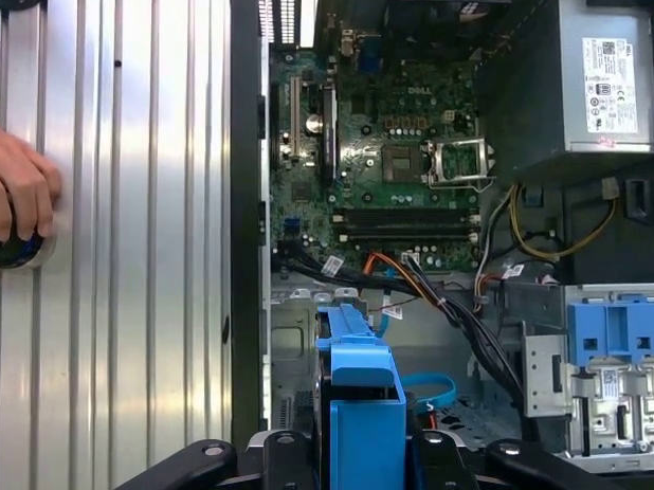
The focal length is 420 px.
In terms of distance from the camera, does the surface at <233, 410> exceed the surface at <489, 157>? -> nope
What is the depth value of the surface at <651, 406> in cm? -> I'd say 32.0 cm.
The surface at <345, 330>: more than 20 cm from the lens or not? -> nope
Which is at less depth: the surface at <553, 62> or the surface at <123, 322>? -> The closer one is the surface at <553, 62>.
What's the spatial distance between the surface at <651, 406> and the surface at <398, 349> in cm? -> Around 22.7 cm.
Distance of the surface at <398, 349> from the lens in cm? -> Maybe 47.0 cm.
